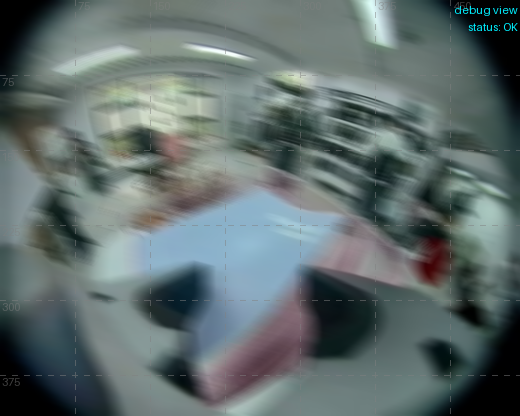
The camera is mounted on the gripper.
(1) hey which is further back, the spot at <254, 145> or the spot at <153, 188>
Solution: spot at <254, 145>
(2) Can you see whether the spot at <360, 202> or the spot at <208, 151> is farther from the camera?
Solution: spot at <208, 151>
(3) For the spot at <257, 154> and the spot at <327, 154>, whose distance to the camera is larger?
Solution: spot at <257, 154>
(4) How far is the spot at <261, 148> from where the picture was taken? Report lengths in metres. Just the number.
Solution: 3.9
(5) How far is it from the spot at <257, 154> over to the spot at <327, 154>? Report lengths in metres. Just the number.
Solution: 2.1
